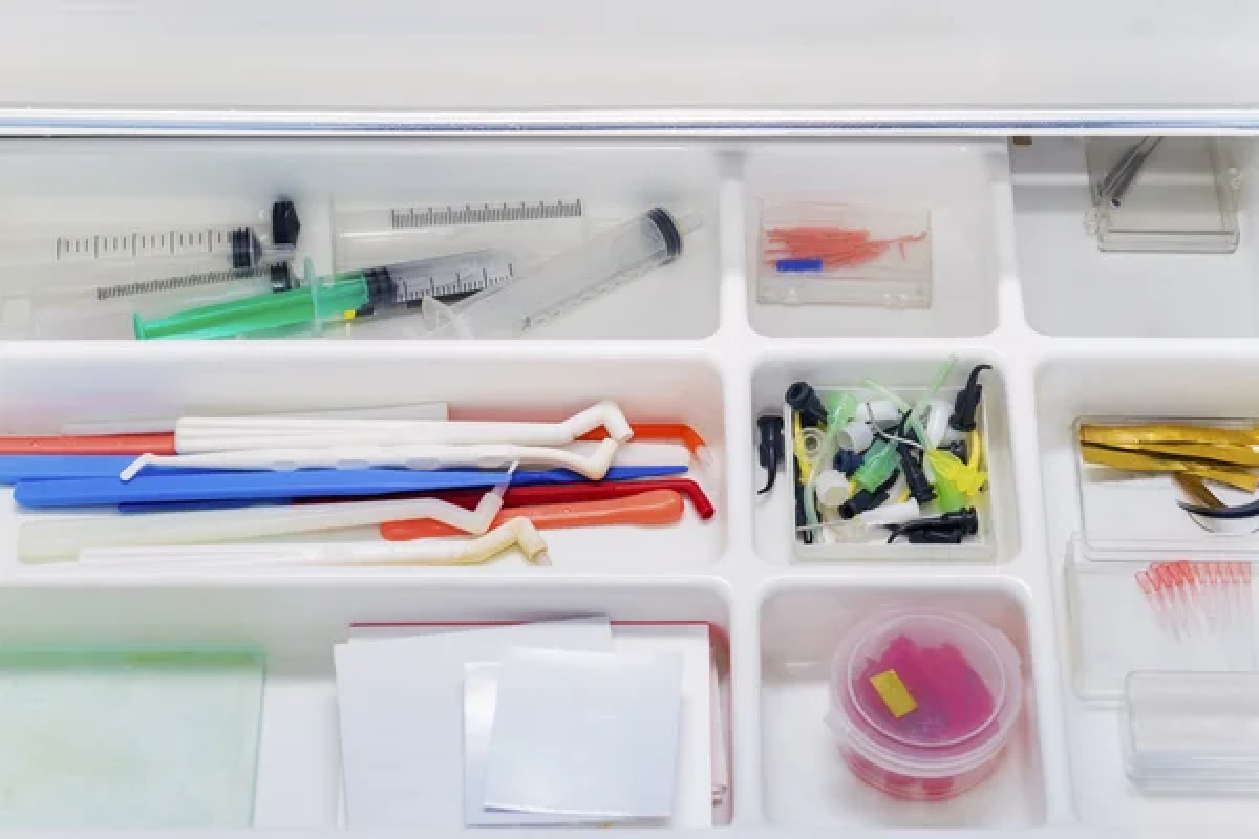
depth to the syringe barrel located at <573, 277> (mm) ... 633
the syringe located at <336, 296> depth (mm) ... 624
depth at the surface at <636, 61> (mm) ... 566
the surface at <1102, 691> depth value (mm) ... 586
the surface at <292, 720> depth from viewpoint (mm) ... 595
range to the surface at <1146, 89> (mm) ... 570
